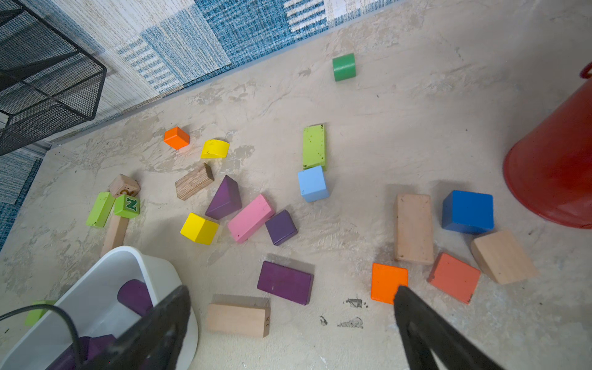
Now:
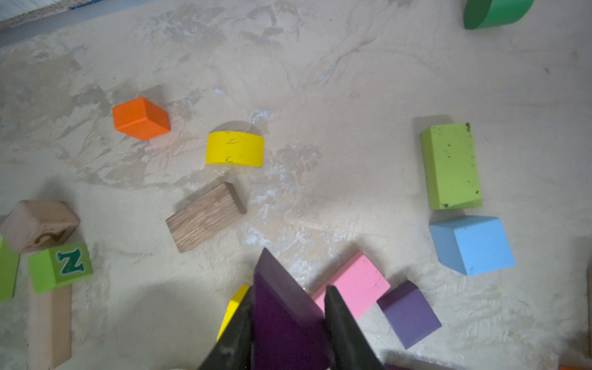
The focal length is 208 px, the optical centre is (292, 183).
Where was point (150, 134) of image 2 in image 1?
[179, 145]
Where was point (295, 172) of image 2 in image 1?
[240, 159]
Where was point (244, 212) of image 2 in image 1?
[212, 179]
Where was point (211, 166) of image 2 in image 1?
[202, 159]
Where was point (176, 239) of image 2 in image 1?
[177, 191]
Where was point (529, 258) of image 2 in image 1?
[359, 197]
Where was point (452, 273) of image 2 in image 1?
[313, 208]
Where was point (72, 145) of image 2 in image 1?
[147, 154]
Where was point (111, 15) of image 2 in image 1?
[177, 97]
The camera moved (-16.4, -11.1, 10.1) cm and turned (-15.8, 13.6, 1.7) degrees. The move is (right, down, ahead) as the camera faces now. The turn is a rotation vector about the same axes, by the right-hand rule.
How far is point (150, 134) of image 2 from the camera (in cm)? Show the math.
In image 1: (179, 145)
Lens distortion: small
Without the rotation = (179, 145) rotated by (15.8, -13.6, -1.7) degrees = (83, 71)
Shift in x = 83 - 150 = -67 px
Pixels from centre = 83 - 292 = -209 px
Depth = (focal length * move right - pixels from centre * move ahead) / shift = (208 * (-16.4) - (-209) * 10.1) / (-67) = (-3411.2 - (-2110.9)) / (-67) = -1300.3 / (-67) = 19.4 cm
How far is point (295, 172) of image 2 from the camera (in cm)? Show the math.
In image 1: (240, 159)
Lens distortion: small
Without the rotation = (240, 159) rotated by (15.8, -13.6, -1.7) degrees = (174, 94)
Shift in x = 174 - 295 = -121 px
Pixels from centre = 174 - 292 = -118 px
Depth = (focal length * move right - pixels from centre * move ahead) / shift = (208 * (-16.4) - (-118) * 10.1) / (-121) = (-3411.2 - (-1191.8)) / (-121) = -2219.4 / (-121) = 18.3 cm
